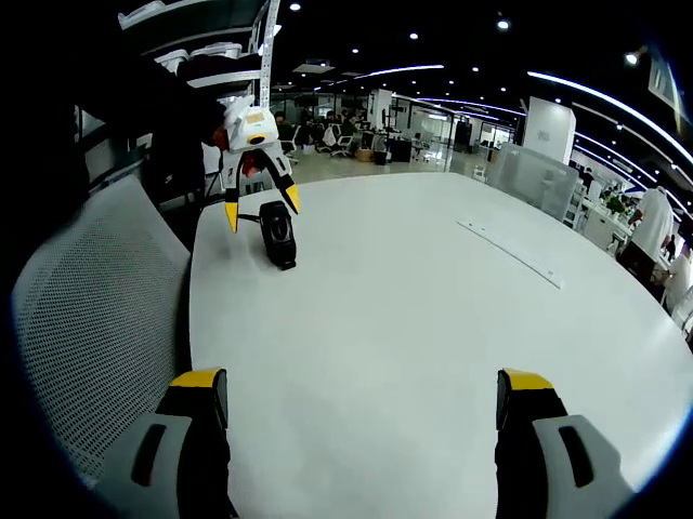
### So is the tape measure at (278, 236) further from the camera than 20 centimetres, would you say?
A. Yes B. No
A

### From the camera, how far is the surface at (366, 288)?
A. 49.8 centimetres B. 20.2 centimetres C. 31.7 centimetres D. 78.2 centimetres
C

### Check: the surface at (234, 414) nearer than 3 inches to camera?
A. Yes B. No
B

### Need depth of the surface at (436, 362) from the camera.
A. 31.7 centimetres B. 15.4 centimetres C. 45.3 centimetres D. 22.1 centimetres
D

